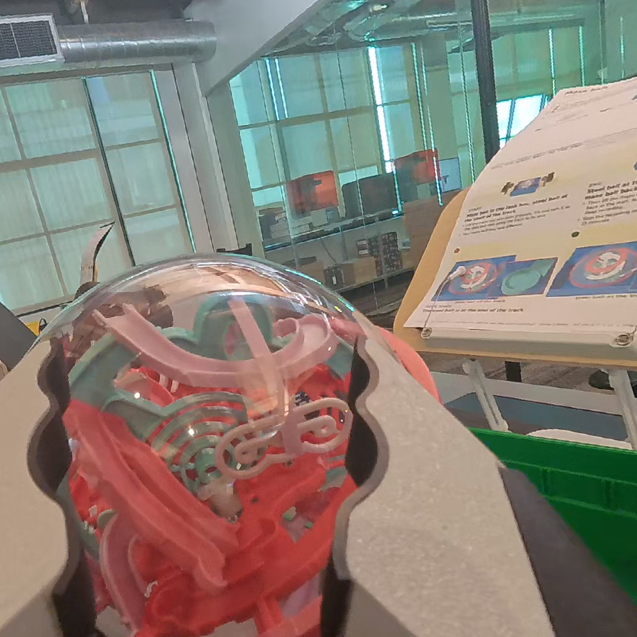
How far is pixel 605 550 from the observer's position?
0.474 m

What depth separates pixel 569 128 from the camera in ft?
2.411

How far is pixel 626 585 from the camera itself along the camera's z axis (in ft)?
1.467

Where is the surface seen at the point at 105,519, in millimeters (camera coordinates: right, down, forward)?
(-58, 55, 130)

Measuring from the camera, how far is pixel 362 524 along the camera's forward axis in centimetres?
7.8

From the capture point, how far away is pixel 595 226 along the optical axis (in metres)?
0.595

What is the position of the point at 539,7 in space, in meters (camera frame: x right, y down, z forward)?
(1.437, -2.117, 4.622)

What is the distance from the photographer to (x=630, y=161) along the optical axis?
613 mm

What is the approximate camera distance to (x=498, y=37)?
469.8 cm

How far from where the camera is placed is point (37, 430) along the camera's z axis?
0.281 feet

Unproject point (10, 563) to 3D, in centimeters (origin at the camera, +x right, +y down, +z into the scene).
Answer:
(-4.1, 3.3, 6.1)

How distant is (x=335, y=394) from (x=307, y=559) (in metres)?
0.045

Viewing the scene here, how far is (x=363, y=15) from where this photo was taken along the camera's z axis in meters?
5.455
